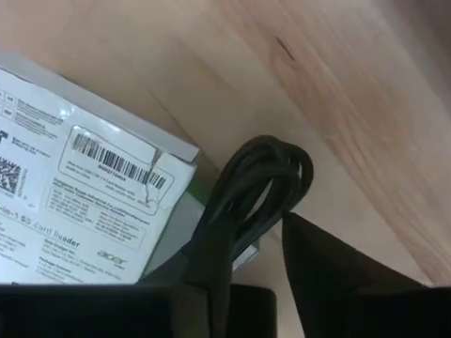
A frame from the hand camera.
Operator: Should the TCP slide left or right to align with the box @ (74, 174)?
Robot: left
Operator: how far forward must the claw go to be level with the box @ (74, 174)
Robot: approximately 1.0 cm
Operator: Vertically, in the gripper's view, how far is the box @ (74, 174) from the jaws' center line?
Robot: 1.5 cm up
